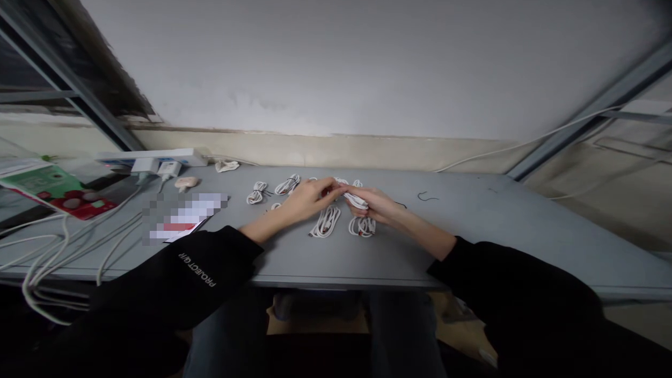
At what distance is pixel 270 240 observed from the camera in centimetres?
27.8

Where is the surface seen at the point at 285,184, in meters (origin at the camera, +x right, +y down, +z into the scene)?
(-0.123, -0.014, 0.396)

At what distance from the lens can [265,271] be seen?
0.759 feet

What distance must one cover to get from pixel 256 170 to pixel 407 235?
0.449 m

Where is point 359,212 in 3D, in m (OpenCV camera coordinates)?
(0.039, 0.054, 0.296)

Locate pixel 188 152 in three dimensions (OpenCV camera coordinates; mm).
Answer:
(-387, -127, 409)

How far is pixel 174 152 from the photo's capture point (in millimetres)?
405

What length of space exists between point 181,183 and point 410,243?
20.64 inches

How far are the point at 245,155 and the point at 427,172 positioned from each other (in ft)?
1.889

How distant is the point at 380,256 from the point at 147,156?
61.6 centimetres

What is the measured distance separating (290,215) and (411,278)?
0.674 feet

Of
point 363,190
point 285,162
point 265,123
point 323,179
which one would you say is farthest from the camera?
point 285,162

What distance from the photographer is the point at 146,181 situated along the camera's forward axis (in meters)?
0.377

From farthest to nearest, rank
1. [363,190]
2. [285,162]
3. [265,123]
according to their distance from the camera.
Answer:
1. [285,162]
2. [265,123]
3. [363,190]

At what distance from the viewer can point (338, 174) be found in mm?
524

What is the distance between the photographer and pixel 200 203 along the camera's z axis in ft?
1.077

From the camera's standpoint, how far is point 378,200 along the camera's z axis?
0.935 feet

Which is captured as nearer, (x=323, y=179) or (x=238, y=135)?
(x=323, y=179)

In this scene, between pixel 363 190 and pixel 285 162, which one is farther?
pixel 285 162

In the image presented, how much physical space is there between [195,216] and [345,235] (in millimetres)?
307

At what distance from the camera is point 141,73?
338 millimetres

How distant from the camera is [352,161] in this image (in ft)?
1.718
